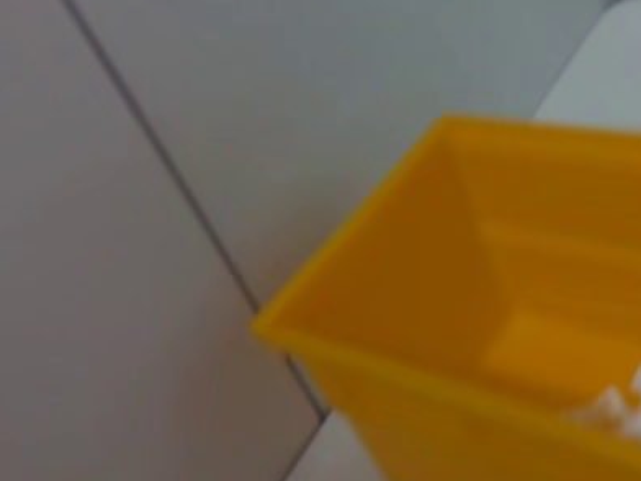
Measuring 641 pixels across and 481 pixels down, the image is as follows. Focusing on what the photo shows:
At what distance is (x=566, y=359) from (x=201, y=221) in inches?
7.14

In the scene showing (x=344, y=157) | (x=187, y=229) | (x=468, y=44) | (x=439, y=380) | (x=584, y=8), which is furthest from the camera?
(x=584, y=8)

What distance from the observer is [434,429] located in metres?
0.352

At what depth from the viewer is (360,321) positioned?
0.413 meters

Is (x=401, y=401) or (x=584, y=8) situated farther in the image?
(x=584, y=8)

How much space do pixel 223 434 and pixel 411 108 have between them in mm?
201

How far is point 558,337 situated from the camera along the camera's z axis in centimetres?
47.7

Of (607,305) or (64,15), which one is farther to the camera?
(607,305)

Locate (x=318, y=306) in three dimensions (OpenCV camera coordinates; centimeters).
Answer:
(-0.1, 2.6, 39.2)

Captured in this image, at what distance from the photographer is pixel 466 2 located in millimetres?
564

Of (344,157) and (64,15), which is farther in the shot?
(344,157)

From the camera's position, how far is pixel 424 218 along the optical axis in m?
0.432

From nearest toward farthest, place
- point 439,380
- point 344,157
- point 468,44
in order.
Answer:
point 439,380 → point 344,157 → point 468,44

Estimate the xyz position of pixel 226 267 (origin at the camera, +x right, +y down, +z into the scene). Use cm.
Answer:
(-4.1, 1.2, 44.0)

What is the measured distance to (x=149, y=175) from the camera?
15.82 inches

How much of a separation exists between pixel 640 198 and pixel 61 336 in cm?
22.8

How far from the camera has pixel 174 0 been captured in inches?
15.80

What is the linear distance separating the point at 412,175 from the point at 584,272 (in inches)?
3.51

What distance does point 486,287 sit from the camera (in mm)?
475

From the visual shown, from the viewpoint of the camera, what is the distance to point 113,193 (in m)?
0.389

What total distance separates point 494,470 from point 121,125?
190 mm

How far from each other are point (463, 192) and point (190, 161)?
0.406ft

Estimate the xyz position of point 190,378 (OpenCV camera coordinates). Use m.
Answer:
(-0.056, 0.059, 0.431)
